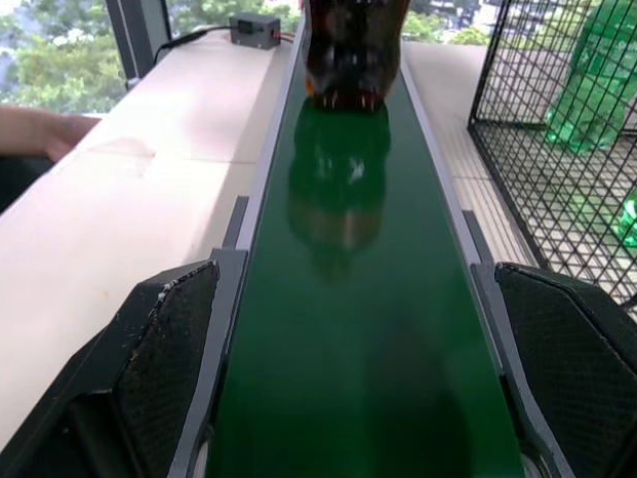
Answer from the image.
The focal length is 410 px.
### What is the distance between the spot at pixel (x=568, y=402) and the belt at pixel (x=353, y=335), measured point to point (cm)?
Estimated: 6.6 cm.

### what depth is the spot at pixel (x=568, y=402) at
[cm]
Roughly 7.1 cm.

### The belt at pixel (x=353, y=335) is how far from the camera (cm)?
12.7 cm, roughly.

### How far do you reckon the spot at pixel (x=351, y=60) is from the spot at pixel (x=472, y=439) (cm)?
Estimated: 20.7 cm.

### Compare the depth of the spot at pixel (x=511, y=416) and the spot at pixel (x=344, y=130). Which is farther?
It's the spot at pixel (x=344, y=130).

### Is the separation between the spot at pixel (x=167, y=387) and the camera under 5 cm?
no

